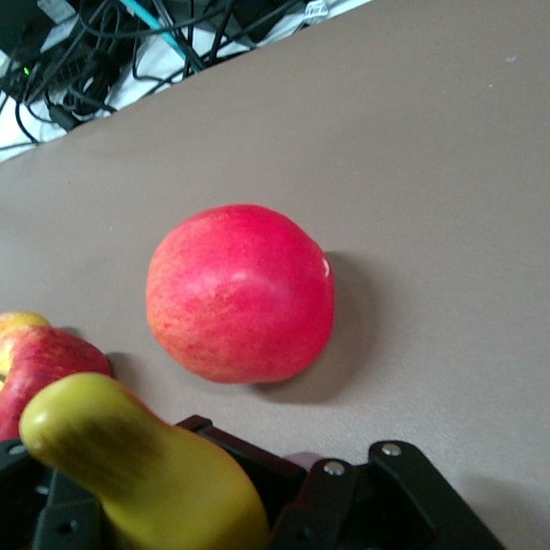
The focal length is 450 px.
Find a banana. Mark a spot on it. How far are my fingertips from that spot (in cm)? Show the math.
Where the fingertips would meet: pixel (203, 447), depth ≈ 16.4 cm
Banana: pixel (115, 440), depth ≈ 8.2 cm
Ahead = object depth − fingertip depth = 8.2 − 16.4 = -8.2 cm
Right of the fingertips ≈ -1.1 cm
Down from the fingertips ≈ -3.2 cm
Total distance = √(ahead² + right² + down²) = √((-8.2)² + (-1.1)² + (-3.2)²) = 8.9 cm
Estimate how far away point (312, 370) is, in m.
0.19
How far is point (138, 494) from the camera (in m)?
0.08
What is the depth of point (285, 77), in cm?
29.7
